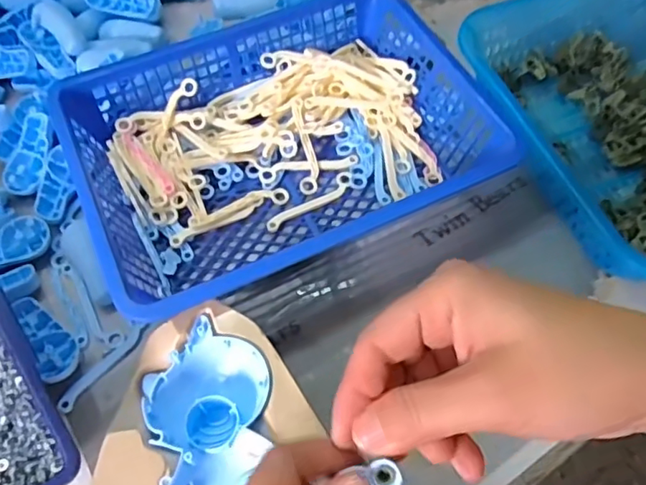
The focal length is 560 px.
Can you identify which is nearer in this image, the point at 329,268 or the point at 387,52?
the point at 329,268

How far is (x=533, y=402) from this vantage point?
20.0cm

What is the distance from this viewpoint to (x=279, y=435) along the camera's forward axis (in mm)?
309

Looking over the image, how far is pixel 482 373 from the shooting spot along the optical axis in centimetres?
20.5

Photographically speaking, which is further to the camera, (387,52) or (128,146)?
(387,52)

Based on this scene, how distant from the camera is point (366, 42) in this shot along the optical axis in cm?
49.9

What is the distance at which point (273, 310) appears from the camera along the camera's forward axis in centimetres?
39.7

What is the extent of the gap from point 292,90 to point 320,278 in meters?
0.160

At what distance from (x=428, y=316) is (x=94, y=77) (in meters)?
0.325

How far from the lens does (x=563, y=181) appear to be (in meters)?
0.379

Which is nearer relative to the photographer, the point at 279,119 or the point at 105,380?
the point at 105,380

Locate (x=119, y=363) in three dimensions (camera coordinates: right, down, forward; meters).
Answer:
(-0.139, 0.082, 0.376)

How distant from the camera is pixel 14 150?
43.6 cm

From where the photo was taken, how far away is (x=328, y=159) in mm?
457

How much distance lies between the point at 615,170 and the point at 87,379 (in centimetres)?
42.0

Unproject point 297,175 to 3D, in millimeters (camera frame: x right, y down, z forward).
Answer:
(-21, -54, 448)

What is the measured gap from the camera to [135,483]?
0.294 meters

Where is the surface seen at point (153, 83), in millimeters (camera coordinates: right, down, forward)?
(-134, -126, 438)

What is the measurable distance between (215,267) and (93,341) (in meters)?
0.098

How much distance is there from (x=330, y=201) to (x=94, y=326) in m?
0.196

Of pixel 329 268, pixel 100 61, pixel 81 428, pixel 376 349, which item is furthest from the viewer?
pixel 100 61

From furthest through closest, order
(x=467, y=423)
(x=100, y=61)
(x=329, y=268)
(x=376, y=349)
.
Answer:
1. (x=100, y=61)
2. (x=329, y=268)
3. (x=376, y=349)
4. (x=467, y=423)

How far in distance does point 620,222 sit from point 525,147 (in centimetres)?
8.6
